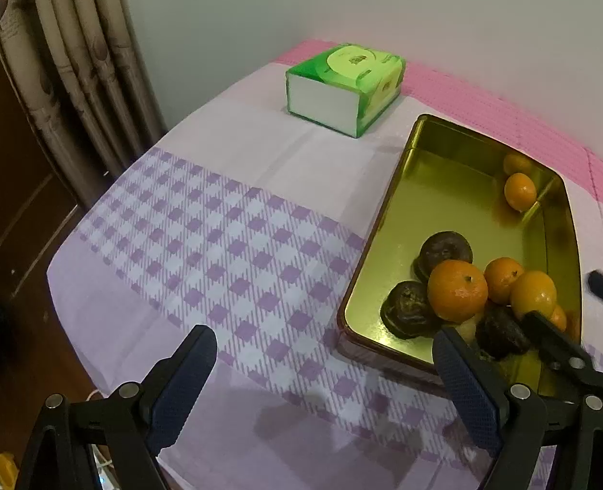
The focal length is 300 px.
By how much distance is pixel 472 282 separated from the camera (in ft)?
0.504

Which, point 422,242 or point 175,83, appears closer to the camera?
point 422,242

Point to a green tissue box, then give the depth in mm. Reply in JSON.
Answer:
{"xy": [347, 87], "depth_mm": 264}

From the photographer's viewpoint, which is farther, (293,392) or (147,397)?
(293,392)

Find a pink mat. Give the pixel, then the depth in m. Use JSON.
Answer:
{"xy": [563, 137], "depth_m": 0.327}

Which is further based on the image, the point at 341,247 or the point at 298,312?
the point at 341,247

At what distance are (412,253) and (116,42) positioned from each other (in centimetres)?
103.1

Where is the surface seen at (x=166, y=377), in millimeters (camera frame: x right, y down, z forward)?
(-41, 39, 76)

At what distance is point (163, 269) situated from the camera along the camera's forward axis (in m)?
0.226

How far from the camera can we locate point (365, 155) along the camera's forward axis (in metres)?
0.286

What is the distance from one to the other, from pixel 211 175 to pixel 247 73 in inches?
19.68

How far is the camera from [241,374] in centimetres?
18.1

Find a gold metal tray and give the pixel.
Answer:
[380,229]

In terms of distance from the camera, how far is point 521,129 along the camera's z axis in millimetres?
330

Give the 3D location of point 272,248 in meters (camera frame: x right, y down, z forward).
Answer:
(-0.023, 0.003, 0.230)

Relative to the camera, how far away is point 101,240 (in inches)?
9.62

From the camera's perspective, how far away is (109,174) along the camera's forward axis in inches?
35.85

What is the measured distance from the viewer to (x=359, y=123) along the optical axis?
0.291 meters

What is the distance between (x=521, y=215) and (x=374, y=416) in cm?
24.3

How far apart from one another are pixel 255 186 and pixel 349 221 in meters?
0.092
